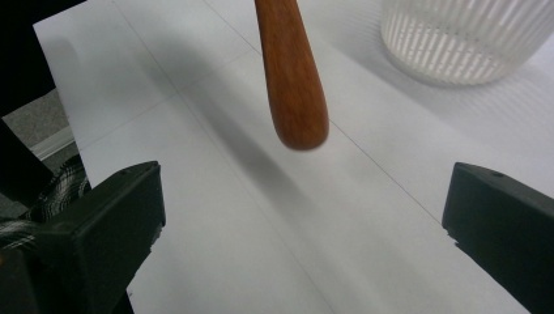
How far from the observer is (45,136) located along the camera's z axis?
120.3 centimetres

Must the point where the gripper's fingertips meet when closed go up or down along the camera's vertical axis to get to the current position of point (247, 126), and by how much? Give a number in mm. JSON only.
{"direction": "up", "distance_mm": 34}

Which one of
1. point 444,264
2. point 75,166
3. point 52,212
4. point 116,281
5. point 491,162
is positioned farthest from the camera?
point 75,166

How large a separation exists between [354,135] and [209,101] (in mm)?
140

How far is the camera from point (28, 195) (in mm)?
396

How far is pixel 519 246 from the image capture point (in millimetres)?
68

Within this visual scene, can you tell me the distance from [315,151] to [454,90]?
0.430ft

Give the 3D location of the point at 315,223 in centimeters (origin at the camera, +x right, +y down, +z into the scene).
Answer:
(2.8, 4.8, 20.3)

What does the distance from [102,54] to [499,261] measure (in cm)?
39.8

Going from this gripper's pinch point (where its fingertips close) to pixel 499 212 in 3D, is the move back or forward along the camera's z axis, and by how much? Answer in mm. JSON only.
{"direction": "back", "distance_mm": 40}

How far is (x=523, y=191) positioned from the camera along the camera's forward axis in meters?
0.07

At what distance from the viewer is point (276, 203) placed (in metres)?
0.21

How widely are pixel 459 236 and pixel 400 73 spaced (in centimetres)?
20.8

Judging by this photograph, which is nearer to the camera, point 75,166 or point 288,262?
point 288,262

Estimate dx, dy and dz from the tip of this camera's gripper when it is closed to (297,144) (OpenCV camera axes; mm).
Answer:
(2, -13, 39)

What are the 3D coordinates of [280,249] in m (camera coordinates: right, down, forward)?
(0.003, 0.064, 0.198)

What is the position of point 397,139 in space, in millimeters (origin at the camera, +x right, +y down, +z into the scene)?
(97, -14, 227)

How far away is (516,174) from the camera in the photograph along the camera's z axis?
200mm

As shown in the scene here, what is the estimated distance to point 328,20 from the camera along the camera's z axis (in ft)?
1.01

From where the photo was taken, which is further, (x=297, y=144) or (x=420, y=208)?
(x=420, y=208)

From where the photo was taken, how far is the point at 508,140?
0.21 meters

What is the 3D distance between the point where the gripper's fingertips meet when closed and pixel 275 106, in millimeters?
46

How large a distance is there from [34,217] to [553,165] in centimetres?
49.0

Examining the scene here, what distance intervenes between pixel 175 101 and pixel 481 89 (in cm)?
27.6

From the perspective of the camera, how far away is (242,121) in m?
0.26

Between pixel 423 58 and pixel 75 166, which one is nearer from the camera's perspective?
pixel 423 58

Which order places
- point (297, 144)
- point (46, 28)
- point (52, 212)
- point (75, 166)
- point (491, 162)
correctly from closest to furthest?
1. point (297, 144)
2. point (491, 162)
3. point (52, 212)
4. point (75, 166)
5. point (46, 28)
